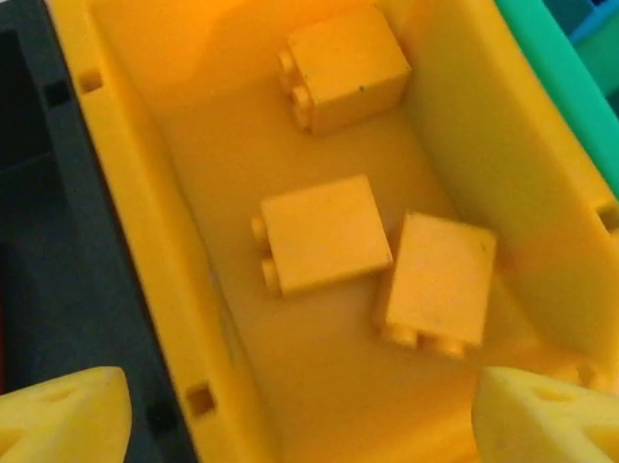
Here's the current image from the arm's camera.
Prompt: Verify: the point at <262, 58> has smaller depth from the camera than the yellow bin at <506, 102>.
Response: nope

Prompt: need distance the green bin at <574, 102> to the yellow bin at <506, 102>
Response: about 17 millimeters

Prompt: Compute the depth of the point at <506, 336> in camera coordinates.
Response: about 201 millimeters

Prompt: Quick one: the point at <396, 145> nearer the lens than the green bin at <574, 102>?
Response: nope

